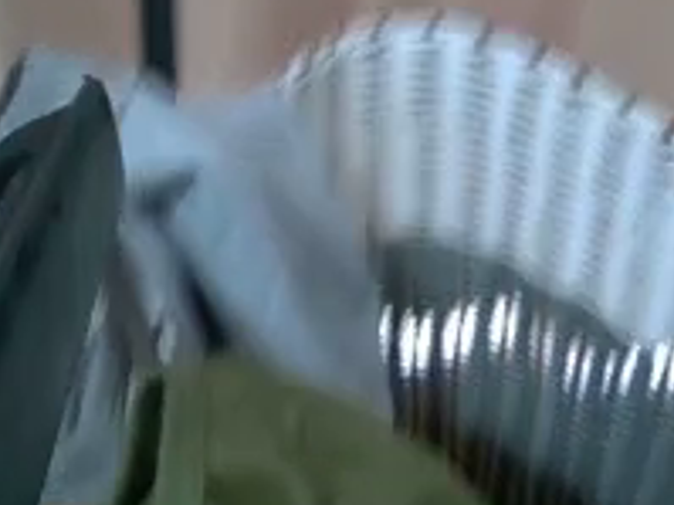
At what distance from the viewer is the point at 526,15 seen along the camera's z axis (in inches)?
32.72

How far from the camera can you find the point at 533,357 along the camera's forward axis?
67.6cm

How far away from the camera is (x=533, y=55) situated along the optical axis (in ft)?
1.863

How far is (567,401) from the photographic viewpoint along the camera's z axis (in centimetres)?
67.4

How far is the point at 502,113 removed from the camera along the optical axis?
602 millimetres

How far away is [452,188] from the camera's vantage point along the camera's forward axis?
25.82 inches

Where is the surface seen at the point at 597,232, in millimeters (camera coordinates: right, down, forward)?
(144, -11, 592)

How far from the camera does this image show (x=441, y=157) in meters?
0.650

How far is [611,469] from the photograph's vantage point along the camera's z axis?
677 millimetres

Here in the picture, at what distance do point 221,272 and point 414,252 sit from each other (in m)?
0.277

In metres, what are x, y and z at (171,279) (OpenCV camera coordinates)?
(-0.059, 0.010, 0.416)

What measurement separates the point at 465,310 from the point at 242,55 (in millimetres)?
325

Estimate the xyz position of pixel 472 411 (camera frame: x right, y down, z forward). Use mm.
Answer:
(93, 106, 737)

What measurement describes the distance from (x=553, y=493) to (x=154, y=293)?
1.333ft

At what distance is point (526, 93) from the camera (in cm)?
58.0
